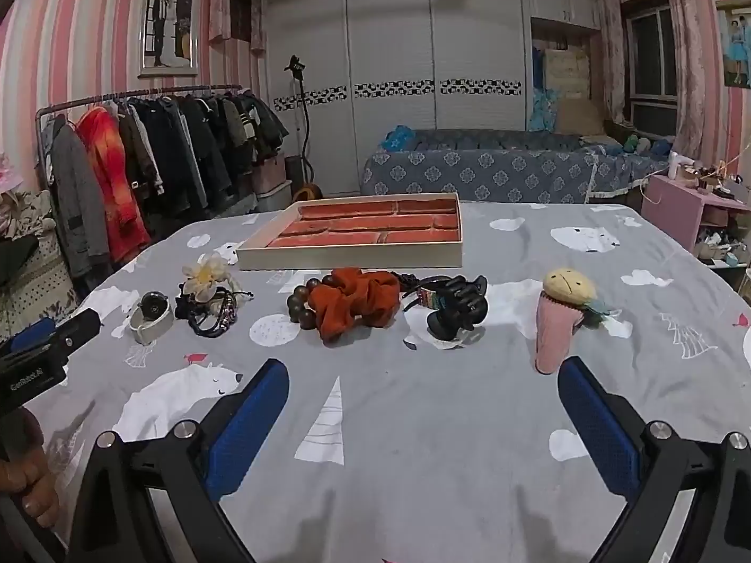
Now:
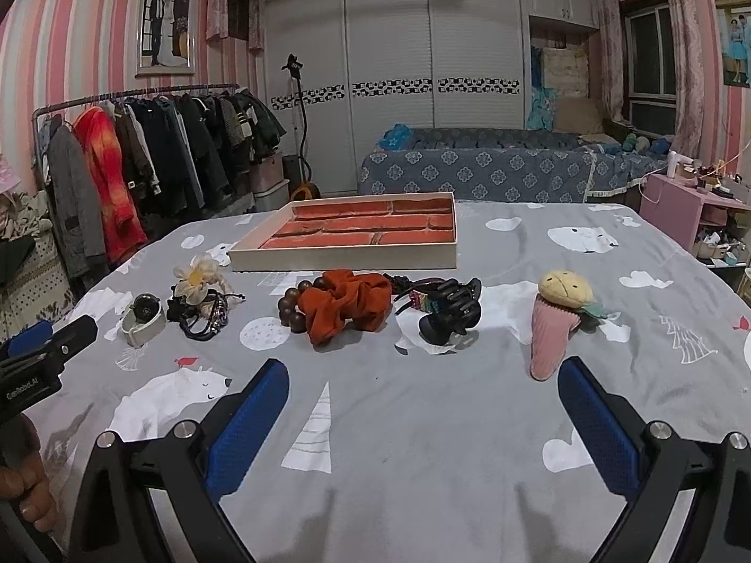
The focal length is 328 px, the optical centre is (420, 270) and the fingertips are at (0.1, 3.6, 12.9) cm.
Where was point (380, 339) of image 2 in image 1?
[389, 335]
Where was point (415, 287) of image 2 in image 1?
[423, 284]
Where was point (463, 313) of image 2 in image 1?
[470, 310]
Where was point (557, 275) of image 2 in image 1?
[561, 272]
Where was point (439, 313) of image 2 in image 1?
[447, 310]
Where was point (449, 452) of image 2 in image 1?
[458, 445]
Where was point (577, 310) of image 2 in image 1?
[580, 306]
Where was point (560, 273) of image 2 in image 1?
[564, 271]
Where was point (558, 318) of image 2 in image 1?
[562, 314]
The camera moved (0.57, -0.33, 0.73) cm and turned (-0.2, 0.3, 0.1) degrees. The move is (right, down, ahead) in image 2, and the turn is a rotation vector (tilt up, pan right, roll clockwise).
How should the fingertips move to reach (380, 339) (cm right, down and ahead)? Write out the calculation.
Match in image 1: (389, 335)
Lens distortion: small
Corrected for the turn = (389, 335) rotated by (0.2, -0.3, -0.1) degrees = (387, 334)
Parallax in x = 387 - 380 = 7 px, too small to triangulate
Estimated depth ~ 29.3 cm
Right of the camera = (x - centre x) * depth / focal length = (380 - 420) * 29.3 / 328 = -3.6 cm
Down from the camera = (y - centre y) * depth / focal length = (339 - 270) * 29.3 / 328 = 6.2 cm
Offset = (right, down, depth) - fingertips = (-3.6, 6.2, 29.3) - (0.1, 3.6, 12.9) = (-3.7, 2.6, 16.4) cm
Would closing now pinch that exact spot? no
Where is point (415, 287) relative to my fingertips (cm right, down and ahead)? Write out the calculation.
Match in image 1: (423, 284)
Lens distortion: small
Corrected for the turn = (423, 284) rotated by (0.2, -0.3, -0.1) degrees = (421, 283)
Parallax in x = 421 - 415 = 6 px, too small to triangulate
Estimated depth ~ 33.8 cm
Right of the camera = (x - centre x) * depth / focal length = (415 - 420) * 33.8 / 328 = -0.5 cm
Down from the camera = (y - centre y) * depth / focal length = (287 - 270) * 33.8 / 328 = 1.8 cm
Offset = (right, down, depth) - fingertips = (-0.5, 1.8, 33.8) - (0.1, 3.6, 12.9) = (-0.6, -1.8, 20.9) cm
Would closing now pinch that exact spot? no
